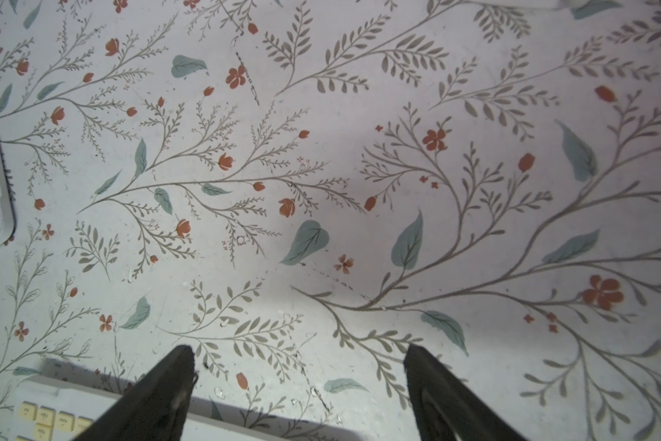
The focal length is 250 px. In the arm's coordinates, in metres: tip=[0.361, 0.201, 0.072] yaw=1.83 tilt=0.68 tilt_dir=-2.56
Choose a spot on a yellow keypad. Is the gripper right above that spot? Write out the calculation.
Yellow keypad: pixel (28, 409)
Going straight down, the gripper lands at: (325, 328)
Gap right in the picture ≈ -0.210 m
Gap up in the picture ≈ -0.060 m
Picture right, in the arm's axes = (cos(yaw), sin(yaw)) = (cos(1.83), sin(1.83)) = (-0.256, 0.967)
Picture up, in the arm's axes = (-sin(yaw), cos(yaw)) = (-0.967, -0.256)
Move = gap right × picture right + gap up × picture up = -0.210 × (-0.256, 0.967) + (-0.060) × (-0.967, -0.256) = (0.112, -0.188) m
Target = tip + move = (0.361, 0.201) + (0.112, -0.188) = (0.473, 0.013) m
Length of the move = √(0.112² + (-0.188)²) = 0.219 m
Lined up (within 0.02 m)? 0.219 ≥ 0.02, so no
